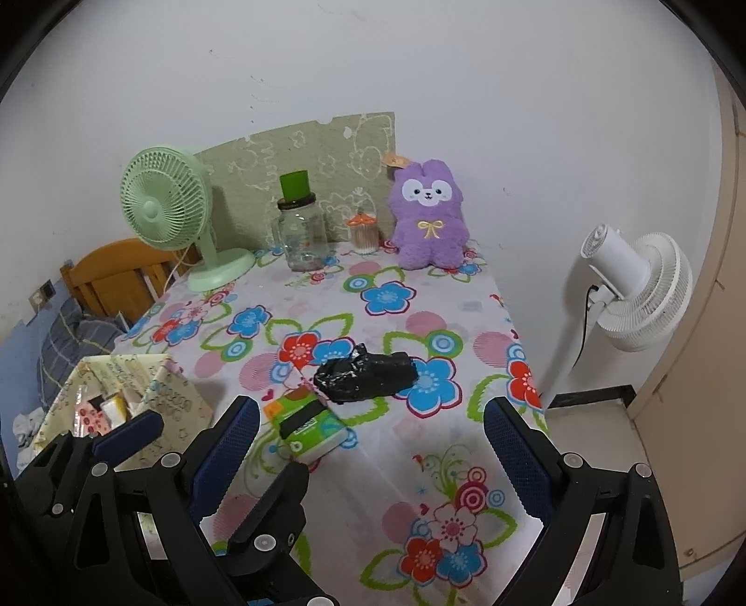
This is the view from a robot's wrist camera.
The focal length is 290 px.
> Viewed from the camera, which direction does the green fan move if it trades places with the purple plush bunny: left or right?
Right
> If a vertical line is drawn on the image halfway between the purple plush bunny and the green fan, is the purple plush bunny to its left or right?
Right
